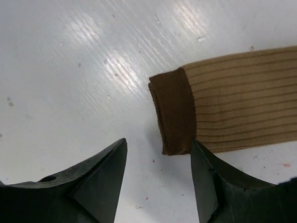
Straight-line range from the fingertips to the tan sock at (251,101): 8 cm.
